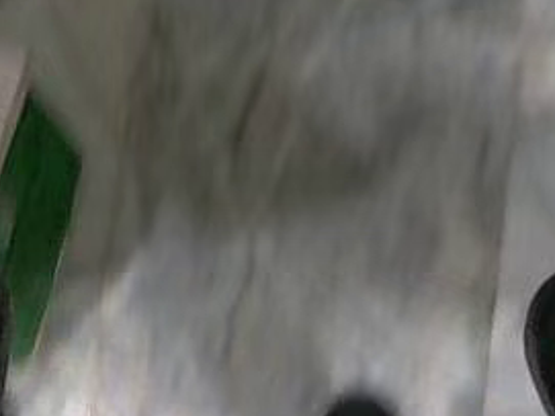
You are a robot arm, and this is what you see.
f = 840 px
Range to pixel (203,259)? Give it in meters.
0.663
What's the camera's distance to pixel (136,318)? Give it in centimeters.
65.6
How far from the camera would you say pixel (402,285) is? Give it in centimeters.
66.6
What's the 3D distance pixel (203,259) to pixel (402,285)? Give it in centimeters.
15.9
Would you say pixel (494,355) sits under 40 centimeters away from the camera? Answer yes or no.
no
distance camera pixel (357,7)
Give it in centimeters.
69.0
